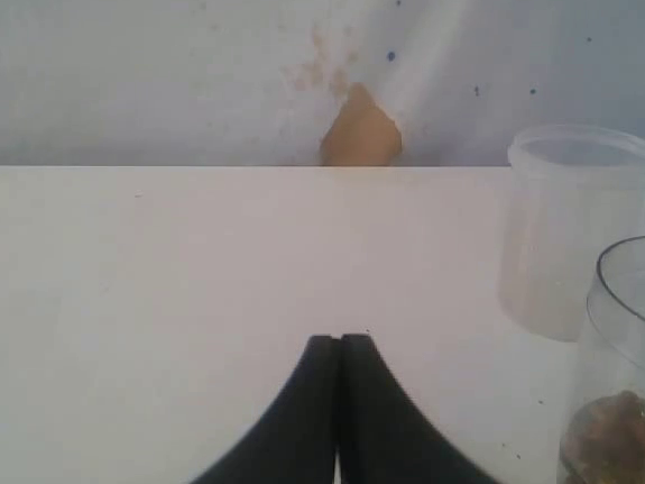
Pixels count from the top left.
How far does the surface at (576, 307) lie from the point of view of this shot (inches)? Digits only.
15.9
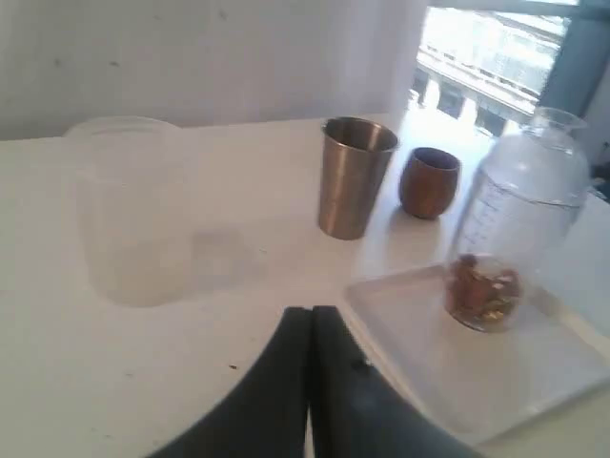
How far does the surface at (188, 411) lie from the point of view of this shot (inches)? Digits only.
13.5
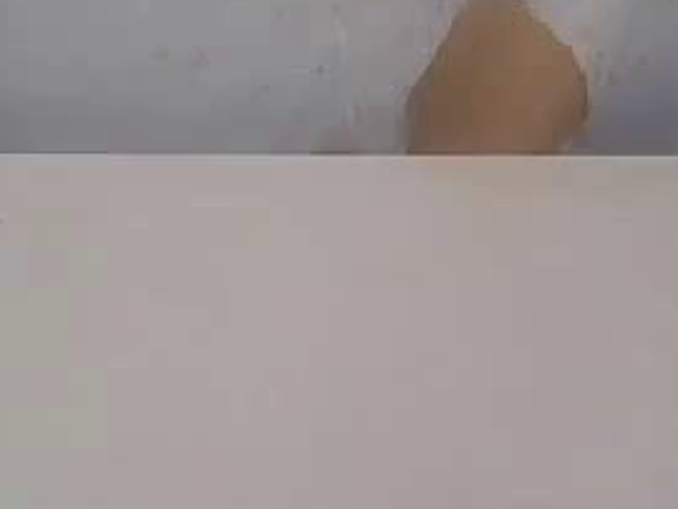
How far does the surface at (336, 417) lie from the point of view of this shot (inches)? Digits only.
18.7
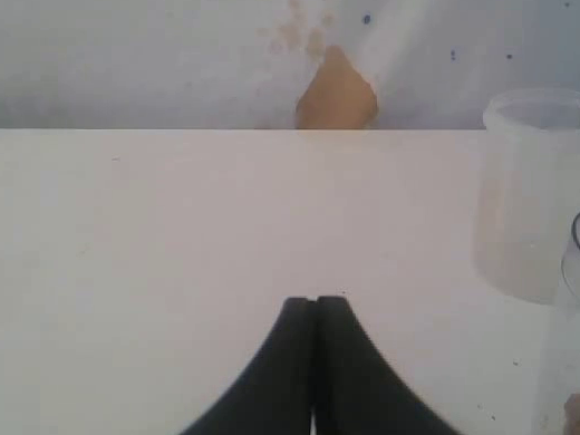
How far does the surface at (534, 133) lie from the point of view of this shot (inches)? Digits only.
13.9
